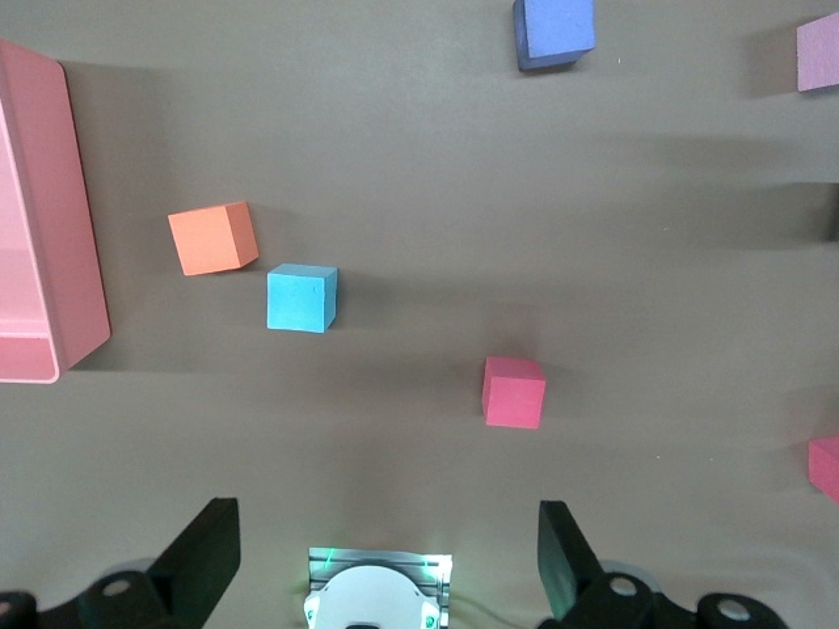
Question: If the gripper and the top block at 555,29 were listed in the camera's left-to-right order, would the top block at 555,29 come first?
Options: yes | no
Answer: no

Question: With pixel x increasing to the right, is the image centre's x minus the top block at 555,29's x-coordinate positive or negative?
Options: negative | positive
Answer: negative

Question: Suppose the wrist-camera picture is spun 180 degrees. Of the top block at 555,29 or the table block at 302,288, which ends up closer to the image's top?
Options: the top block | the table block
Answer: the table block

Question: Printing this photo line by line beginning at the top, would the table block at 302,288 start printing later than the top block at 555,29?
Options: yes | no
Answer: yes

